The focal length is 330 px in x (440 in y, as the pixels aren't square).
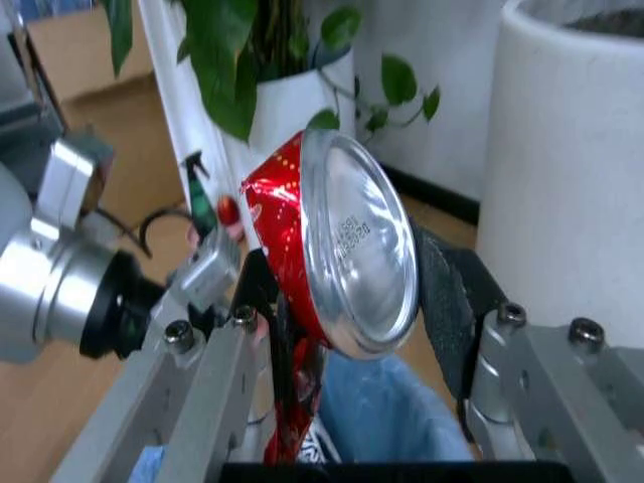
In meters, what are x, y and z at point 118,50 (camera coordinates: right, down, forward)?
(-0.356, -0.257, 0.572)

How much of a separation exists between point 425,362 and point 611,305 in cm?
45.2

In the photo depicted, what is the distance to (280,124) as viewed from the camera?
718 millimetres

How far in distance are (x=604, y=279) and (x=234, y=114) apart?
57.3 centimetres

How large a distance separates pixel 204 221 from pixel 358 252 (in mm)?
1061

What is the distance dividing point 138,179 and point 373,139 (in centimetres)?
87.2

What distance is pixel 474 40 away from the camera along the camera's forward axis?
0.81 metres

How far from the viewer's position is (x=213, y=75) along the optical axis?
0.61 metres

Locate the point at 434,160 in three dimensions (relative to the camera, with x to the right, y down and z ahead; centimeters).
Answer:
(36.1, -19.5, 101.4)

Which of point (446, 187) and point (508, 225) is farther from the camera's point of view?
point (446, 187)

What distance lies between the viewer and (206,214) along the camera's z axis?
1102 millimetres

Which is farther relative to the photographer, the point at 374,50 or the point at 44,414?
the point at 374,50

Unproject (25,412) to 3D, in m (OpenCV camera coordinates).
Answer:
(-0.690, 0.297, 0.759)

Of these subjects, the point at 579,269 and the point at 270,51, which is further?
the point at 270,51

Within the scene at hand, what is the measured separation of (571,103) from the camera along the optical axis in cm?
25.5

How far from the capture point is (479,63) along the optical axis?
0.81 m

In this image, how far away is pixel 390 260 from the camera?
0.12m

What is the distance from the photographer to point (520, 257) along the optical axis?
33.8 cm

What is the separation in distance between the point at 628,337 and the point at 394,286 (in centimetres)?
27.1

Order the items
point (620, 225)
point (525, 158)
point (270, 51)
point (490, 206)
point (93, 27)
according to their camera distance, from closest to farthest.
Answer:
1. point (620, 225)
2. point (525, 158)
3. point (490, 206)
4. point (270, 51)
5. point (93, 27)

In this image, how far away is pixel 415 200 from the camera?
109.5 cm

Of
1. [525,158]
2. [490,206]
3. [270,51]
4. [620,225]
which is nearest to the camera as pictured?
[620,225]

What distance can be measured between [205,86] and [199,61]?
0.03m
